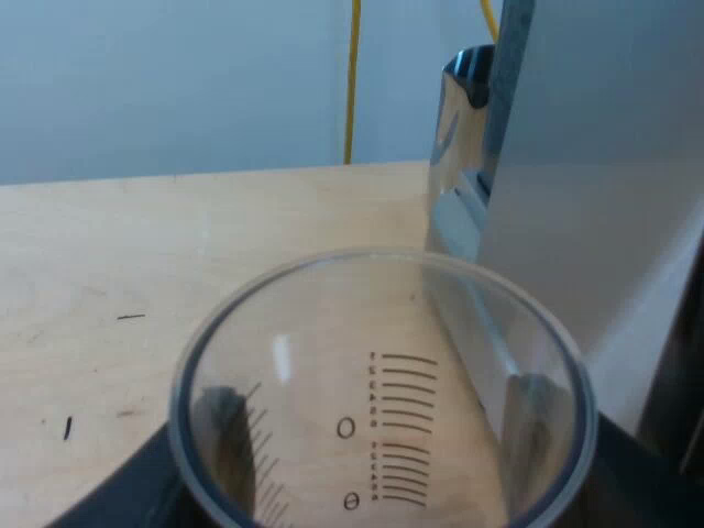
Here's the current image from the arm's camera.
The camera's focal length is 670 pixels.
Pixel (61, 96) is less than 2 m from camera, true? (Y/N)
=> Y.
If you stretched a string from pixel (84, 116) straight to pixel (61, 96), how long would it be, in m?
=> 0.034
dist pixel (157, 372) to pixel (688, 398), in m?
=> 0.208
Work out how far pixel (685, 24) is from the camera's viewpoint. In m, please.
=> 0.146
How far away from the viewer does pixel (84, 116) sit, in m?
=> 0.836
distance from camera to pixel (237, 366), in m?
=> 0.105
